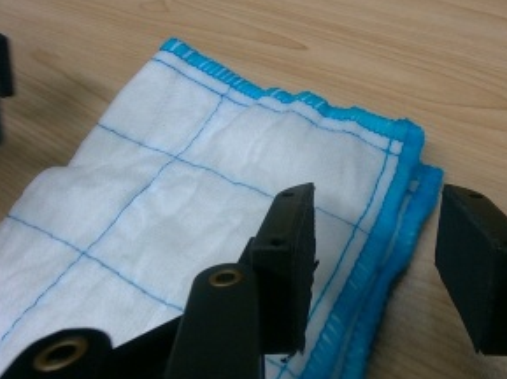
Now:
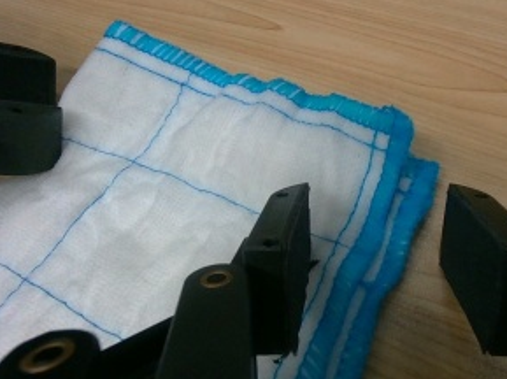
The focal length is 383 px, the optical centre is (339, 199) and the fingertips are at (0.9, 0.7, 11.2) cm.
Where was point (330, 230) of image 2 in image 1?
[349, 216]
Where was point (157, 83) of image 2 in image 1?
[201, 92]
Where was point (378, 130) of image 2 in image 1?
[392, 138]
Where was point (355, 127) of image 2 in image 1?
[372, 135]
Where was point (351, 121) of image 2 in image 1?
[369, 130]
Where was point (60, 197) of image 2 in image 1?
[113, 185]
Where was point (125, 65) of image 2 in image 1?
[175, 75]
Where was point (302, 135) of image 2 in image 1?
[326, 140]
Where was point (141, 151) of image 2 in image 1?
[182, 149]
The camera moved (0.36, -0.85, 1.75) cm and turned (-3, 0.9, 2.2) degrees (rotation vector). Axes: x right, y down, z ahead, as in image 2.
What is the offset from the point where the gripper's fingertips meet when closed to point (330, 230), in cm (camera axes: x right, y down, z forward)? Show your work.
In image 1: (349, 216)
Lens distortion: small
With the camera's turn undone = (349, 216) rotated by (3, -0.9, -2.2) degrees = (343, 196)
Disparity in y = 196 - 230 = -34 px
Pixels from centre = 196 - 199 = -3 px
Depth = (focal length × move down - pixels from centre × move ahead) / disparity = (383 × (-0.85) - (-3) × 1.75) / (-34) = (-325.55 - (-5.25)) / (-34) = -320.3 / (-34) = 9.4 cm
Right of the camera = (x - centre x) × depth / focal length = (330 - 339) × 9.4 / 383 = -0.2 cm
Down from the camera = (y - centre y) × depth / focal length = (230 - 199) × 9.4 / 383 = 0.8 cm
Offset = (right, down, depth) - fingertips = (-0.2, 0.8, 9.4) - (0.9, 0.7, 11.2) = (-1.1, 0.1, -1.8) cm
Is that point where the fingertips would close? yes
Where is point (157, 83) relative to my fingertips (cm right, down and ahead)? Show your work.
In image 1: (201, 92)
Lens distortion: small
With the camera's turn undone = (201, 92) rotated by (3, -0.9, -2.2) degrees = (187, 75)
Disparity in x = 187 - 157 = 30 px
Pixels from centre = 187 - 339 = -152 px
Depth = (focal length × move right - pixels from centre × move ahead) / disparity = (383 × 0.36 - (-152) × 1.75) / 30 = (137.88 - (-266)) / 30 = 403.88 / 30 = 13.5 cm
Right of the camera = (x - centre x) × depth / focal length = (157 - 339) × 13.5 / 383 = -6.4 cm
Down from the camera = (y - centre y) × depth / focal length = (83 - 199) × 13.5 / 383 = -4.1 cm
Offset = (right, down, depth) - fingertips = (-6.4, -4.1, 13.5) - (0.9, 0.7, 11.2) = (-7.3, -4.8, 2.3) cm
Is that point where the fingertips would close? no
